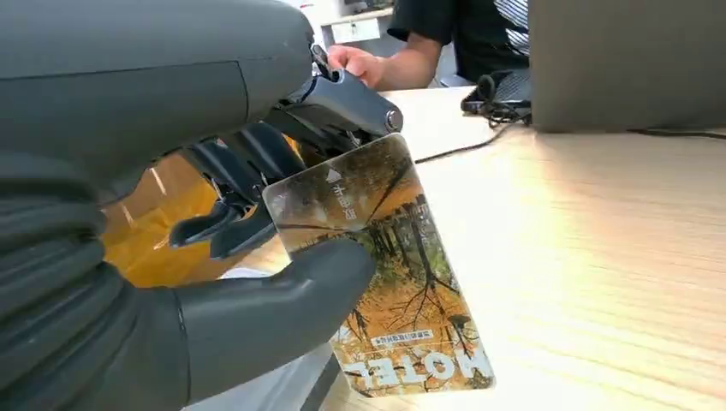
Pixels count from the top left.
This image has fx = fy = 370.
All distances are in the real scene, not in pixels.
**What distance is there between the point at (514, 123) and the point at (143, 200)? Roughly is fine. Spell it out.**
Thirty-five centimetres.

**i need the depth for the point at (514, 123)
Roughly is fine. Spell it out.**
Thirty-eight centimetres.

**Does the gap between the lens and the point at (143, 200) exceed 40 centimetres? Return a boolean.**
False

